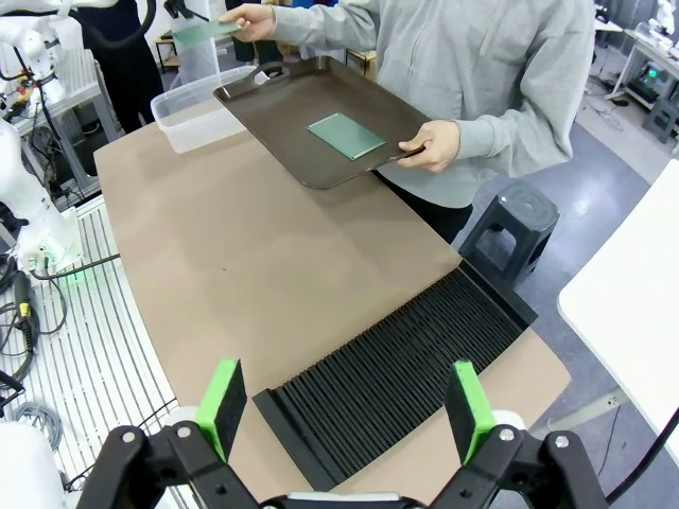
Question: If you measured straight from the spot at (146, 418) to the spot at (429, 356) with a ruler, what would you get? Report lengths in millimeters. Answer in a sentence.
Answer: The direct distance between the spot at (146, 418) and the spot at (429, 356) works out to 564 mm.

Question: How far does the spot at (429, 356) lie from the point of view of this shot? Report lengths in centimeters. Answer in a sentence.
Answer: The estimated depth of the spot at (429, 356) from the camera is 60.8 cm.

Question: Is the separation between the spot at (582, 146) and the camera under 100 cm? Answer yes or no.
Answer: No.

